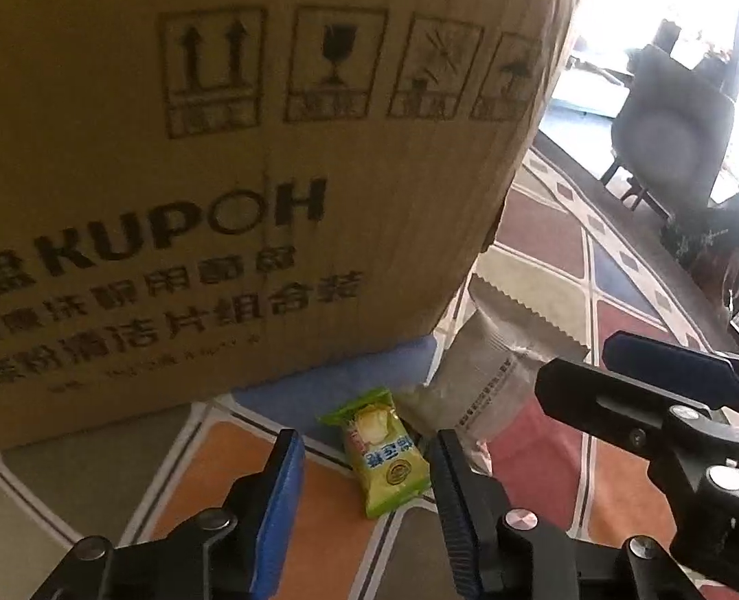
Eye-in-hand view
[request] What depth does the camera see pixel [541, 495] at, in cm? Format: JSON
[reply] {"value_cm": 14}
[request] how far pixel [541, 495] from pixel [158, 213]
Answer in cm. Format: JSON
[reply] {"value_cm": 16}
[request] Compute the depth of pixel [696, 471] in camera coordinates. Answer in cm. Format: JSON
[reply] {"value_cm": 6}
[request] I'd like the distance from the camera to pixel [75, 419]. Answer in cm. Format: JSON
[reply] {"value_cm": 11}
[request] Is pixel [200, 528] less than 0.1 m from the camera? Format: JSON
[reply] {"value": true}
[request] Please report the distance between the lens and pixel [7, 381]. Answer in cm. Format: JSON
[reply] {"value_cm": 8}
